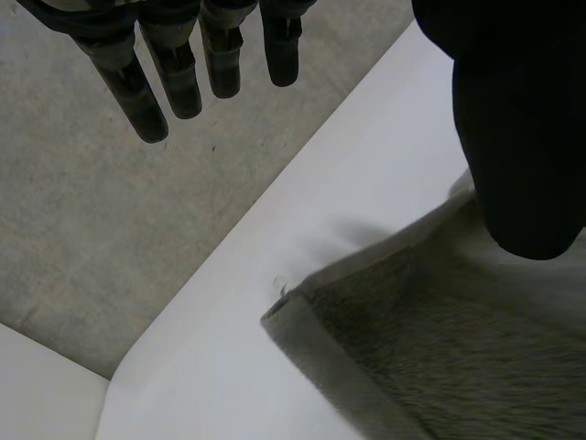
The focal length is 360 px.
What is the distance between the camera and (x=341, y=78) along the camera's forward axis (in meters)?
0.568

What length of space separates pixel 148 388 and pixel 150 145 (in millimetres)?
309

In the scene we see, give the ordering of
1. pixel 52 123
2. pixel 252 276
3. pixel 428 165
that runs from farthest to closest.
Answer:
pixel 52 123 > pixel 252 276 > pixel 428 165

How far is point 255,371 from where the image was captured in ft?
0.824

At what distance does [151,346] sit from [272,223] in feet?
0.759

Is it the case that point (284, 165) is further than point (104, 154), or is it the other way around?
point (284, 165)

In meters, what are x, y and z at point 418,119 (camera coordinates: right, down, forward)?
(0.110, -0.091, 0.316)

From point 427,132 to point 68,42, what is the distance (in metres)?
0.443

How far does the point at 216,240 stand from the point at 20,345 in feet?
0.918

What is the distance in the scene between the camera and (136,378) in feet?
1.416

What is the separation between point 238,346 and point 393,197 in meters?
0.172

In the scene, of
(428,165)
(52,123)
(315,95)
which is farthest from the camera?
(315,95)

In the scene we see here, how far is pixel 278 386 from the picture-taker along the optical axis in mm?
222

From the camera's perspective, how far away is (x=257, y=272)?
366 millimetres

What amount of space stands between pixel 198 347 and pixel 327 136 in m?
0.321

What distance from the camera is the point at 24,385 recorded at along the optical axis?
15.91 inches

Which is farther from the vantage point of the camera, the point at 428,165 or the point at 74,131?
the point at 74,131

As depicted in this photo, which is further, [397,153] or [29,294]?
[29,294]

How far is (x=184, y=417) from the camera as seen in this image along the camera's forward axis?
28.5 centimetres

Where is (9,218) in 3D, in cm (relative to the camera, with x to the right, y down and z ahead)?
(-36.4, -0.6, 45.5)

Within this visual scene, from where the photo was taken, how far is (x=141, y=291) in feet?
1.726

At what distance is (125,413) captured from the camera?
38.4 centimetres

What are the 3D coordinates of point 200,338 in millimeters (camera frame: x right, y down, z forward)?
(-96, 118, 365)
